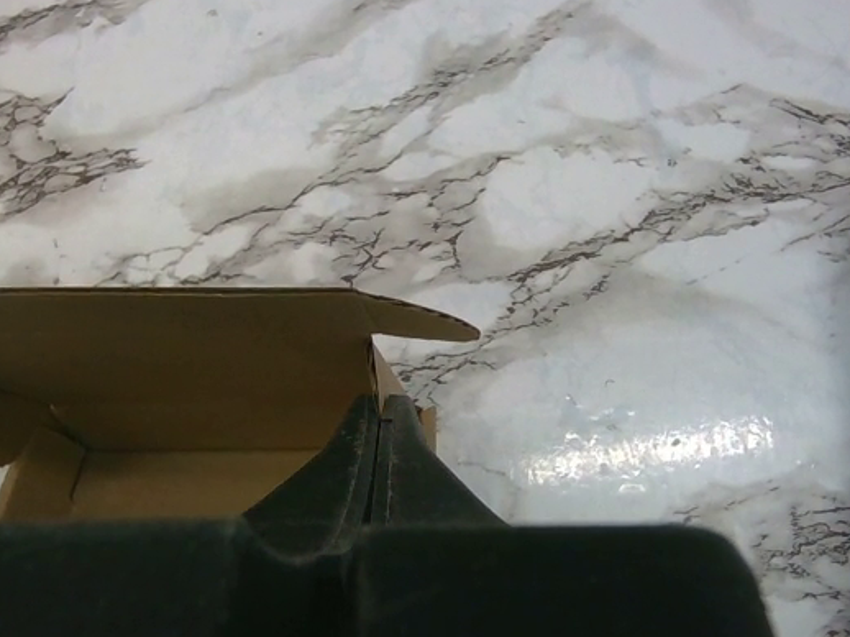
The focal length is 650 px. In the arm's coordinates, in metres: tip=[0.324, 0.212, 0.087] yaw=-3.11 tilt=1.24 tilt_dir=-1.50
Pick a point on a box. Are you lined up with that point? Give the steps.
Box: at (127, 401)
Going straight down, the gripper lands at: (422, 465)
Gap right in the picture ≈ -0.080 m
Gap up in the picture ≈ 0.013 m
Picture right, in the arm's axes = (cos(yaw), sin(yaw)) = (cos(-3.11), sin(-3.11)) = (-1.000, -0.032)
Picture up, in the arm's axes = (-sin(yaw), cos(yaw)) = (0.032, -1.000)
Move = gap right · picture right + gap up · picture up = -0.080 · (-1.000, -0.032) + 0.013 · (0.032, -1.000) = (0.080, -0.010) m
New position = tip + move = (0.324, 0.212) + (0.080, -0.010) = (0.404, 0.202) m
Length of the move = √(0.080² + (-0.010)²) = 0.081 m
Lined up (within 0.02 m)? 0.081 ≥ 0.02, so no
